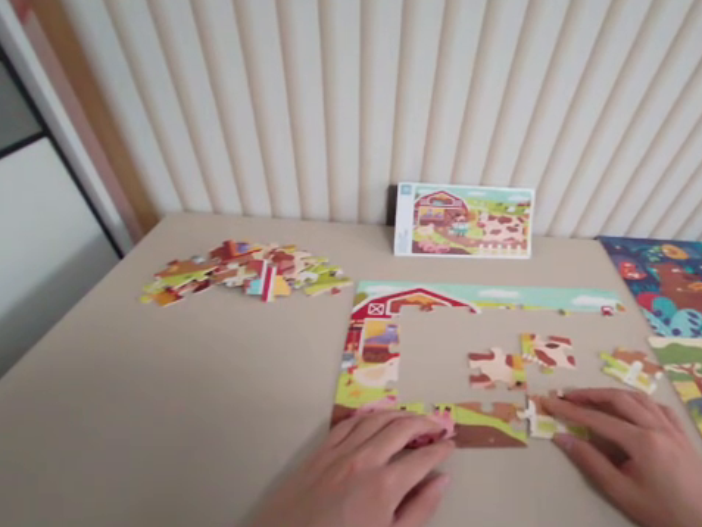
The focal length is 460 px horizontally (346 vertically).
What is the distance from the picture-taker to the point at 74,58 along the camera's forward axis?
493 mm

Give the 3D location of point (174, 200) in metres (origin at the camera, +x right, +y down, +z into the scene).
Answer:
(-0.216, -0.110, 0.638)

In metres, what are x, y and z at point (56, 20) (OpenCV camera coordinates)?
(-0.264, -0.299, 0.459)

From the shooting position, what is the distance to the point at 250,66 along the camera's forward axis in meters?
0.469

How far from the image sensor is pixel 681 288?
0.499 m

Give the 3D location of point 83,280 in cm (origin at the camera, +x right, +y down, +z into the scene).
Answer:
(-26.2, 1.8, 53.9)

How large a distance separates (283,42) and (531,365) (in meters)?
0.478

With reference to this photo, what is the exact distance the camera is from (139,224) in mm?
680

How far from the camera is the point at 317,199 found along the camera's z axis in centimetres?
61.0

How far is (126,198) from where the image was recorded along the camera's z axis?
64.2 cm

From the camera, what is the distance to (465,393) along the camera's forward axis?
40.7cm

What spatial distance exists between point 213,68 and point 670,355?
605 mm

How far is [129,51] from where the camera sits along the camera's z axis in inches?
18.69

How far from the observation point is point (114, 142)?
57.5 centimetres
